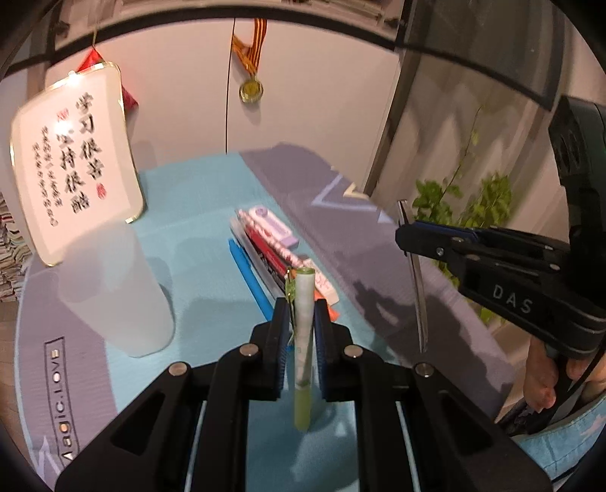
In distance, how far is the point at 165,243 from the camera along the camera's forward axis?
241mm

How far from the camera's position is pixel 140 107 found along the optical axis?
1.220ft

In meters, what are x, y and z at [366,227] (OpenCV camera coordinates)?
(0.088, -0.028, 0.318)

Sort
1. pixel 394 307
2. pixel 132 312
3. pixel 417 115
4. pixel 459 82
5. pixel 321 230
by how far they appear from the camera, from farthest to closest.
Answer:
1. pixel 417 115
2. pixel 459 82
3. pixel 321 230
4. pixel 394 307
5. pixel 132 312

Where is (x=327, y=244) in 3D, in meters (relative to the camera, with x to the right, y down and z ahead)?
(0.028, -0.004, 0.283)

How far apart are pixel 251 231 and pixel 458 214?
60.8cm

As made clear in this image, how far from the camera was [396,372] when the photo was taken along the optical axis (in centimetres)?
6.9

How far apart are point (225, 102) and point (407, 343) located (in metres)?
0.609

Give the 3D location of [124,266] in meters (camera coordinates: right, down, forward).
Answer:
(-0.112, 0.012, 0.113)

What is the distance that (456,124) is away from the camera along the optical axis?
20.35 inches

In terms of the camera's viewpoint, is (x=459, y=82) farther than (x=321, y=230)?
Yes

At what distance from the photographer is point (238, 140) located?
1.857 ft

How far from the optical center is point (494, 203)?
45.2 cm

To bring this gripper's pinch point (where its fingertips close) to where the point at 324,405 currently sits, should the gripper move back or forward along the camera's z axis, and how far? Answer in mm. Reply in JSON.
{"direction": "forward", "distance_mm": 22}

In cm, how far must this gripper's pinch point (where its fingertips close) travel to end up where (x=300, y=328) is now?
2.0

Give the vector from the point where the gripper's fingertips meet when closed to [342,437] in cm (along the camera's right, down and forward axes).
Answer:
(3.0, 11.3, 0.3)

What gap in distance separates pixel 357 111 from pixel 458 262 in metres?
0.700

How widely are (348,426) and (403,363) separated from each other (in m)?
0.079

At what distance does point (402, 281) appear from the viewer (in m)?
0.257

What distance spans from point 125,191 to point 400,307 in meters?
0.369

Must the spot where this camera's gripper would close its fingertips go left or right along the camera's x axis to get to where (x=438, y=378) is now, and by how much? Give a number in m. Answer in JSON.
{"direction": "right", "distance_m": 0.044}

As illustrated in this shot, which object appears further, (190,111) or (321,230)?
(190,111)

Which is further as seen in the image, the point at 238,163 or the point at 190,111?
the point at 190,111

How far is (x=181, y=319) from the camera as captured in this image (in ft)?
0.608

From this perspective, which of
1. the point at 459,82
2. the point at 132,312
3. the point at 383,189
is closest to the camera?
the point at 132,312

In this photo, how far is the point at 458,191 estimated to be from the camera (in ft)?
1.520

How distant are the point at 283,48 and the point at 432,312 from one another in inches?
24.69
